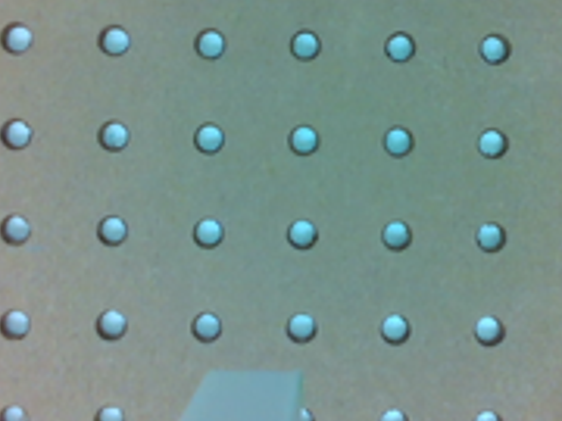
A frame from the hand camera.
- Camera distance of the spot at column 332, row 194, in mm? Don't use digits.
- two hundred fifty-six millimetres
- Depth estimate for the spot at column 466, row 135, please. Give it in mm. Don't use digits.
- two hundred fifty-two millimetres
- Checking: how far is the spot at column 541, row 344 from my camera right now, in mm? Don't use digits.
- two hundred fifty-six millimetres
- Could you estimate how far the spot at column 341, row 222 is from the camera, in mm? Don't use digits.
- two hundred fifty-six millimetres
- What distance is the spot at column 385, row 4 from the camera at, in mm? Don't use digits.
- two hundred fifty millimetres
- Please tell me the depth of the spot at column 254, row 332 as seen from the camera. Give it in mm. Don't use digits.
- two hundred sixty millimetres
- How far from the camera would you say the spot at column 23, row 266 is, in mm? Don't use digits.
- two hundred sixty-three millimetres
